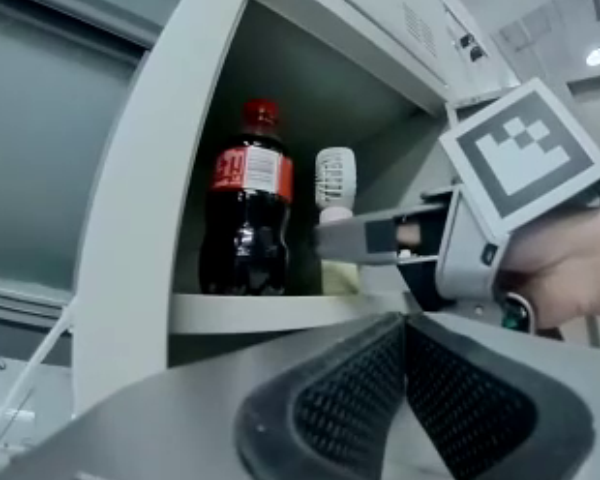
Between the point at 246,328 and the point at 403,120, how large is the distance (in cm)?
33.7

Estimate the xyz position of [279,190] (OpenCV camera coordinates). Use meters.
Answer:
(-0.015, -0.035, 0.215)

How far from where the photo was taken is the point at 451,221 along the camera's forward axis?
12.8cm

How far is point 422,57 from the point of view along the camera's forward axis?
0.883 feet

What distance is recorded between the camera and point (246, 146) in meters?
0.212

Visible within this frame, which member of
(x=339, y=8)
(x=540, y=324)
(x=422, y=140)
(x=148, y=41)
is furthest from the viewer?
(x=148, y=41)

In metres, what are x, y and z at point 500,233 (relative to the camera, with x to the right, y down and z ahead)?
(0.087, 0.000, 0.109)

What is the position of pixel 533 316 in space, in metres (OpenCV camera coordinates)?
(0.117, 0.047, 0.122)

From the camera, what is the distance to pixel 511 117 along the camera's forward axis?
0.352 ft

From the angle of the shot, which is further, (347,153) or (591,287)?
(347,153)

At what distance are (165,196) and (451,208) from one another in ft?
0.409

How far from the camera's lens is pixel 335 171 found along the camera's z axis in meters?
0.243

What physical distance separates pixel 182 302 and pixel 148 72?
0.370 feet

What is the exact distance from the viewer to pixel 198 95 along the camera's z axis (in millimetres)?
127

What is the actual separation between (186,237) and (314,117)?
0.992 feet

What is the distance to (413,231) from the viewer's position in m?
0.165

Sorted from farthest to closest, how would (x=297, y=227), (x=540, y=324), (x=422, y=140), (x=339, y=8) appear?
(x=297, y=227) → (x=422, y=140) → (x=339, y=8) → (x=540, y=324)

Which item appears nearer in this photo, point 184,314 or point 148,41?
point 184,314

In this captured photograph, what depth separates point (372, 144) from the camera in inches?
16.79

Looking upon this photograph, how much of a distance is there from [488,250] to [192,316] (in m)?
0.156

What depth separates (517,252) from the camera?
0.386 ft

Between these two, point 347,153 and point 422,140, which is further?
point 422,140
